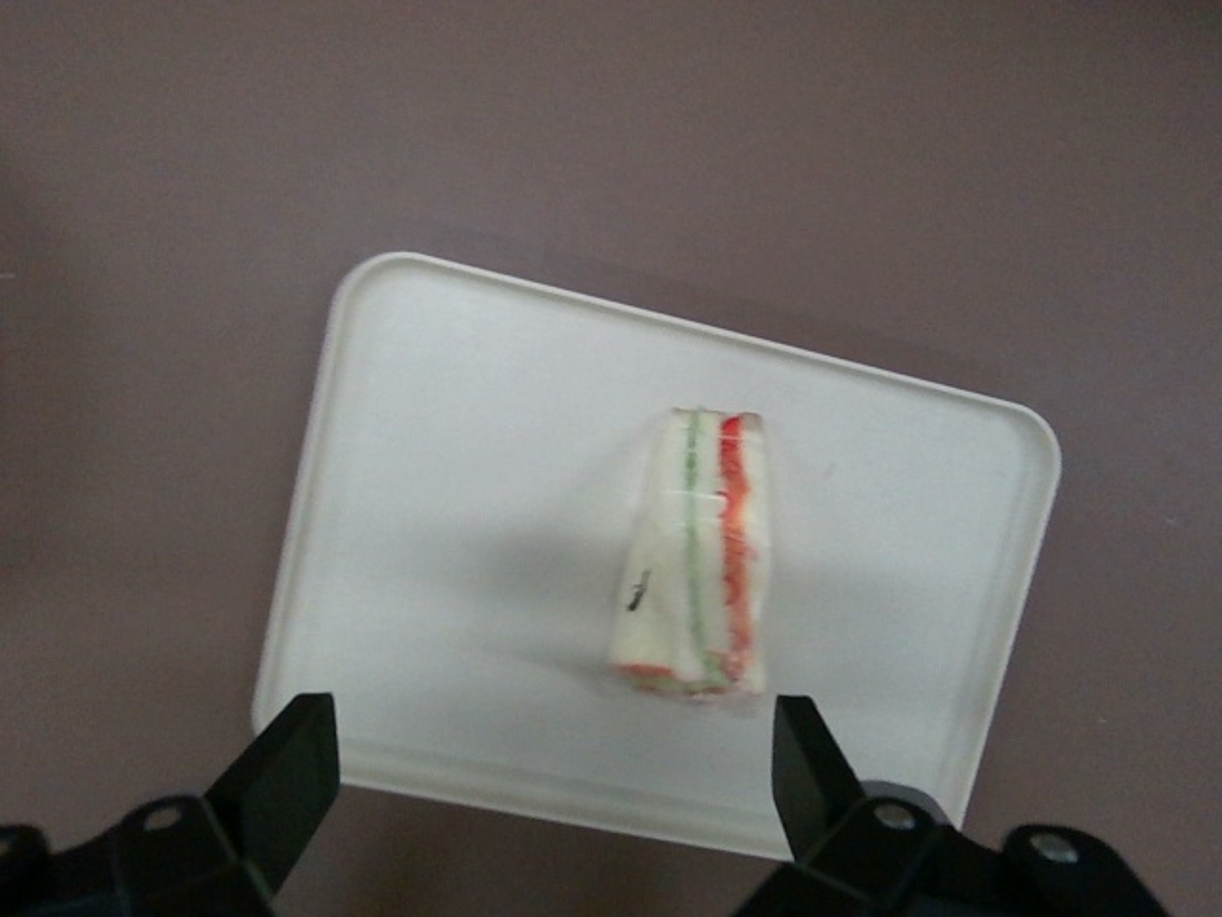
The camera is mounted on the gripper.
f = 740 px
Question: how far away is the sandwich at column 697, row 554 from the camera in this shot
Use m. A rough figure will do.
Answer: It's roughly 0.36 m from the lens.

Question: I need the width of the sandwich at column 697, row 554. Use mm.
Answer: It's about 73 mm across.

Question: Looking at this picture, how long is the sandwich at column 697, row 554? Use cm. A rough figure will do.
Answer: It measures roughly 14 cm.

